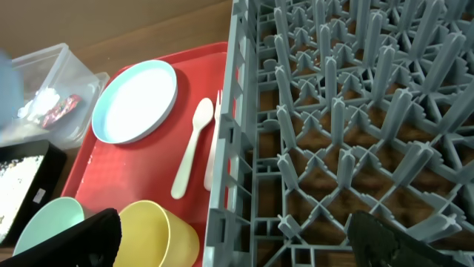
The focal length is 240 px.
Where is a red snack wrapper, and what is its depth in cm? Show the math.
Position in the image: (64, 107)
Opposite edges: (40, 125), (79, 96)
Apparent span = √((79 − 40)² + (125 − 96)²) = 49 px
Physical span ≈ 9.4 cm
Distance from the camera = focal length × physical span ÷ apparent span = 240 × 9.4 ÷ 49 = 46.0 cm
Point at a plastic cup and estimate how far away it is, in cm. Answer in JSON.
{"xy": [160, 239], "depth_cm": 28.4}
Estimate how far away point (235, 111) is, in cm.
28.2
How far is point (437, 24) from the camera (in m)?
0.31
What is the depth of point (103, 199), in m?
0.37
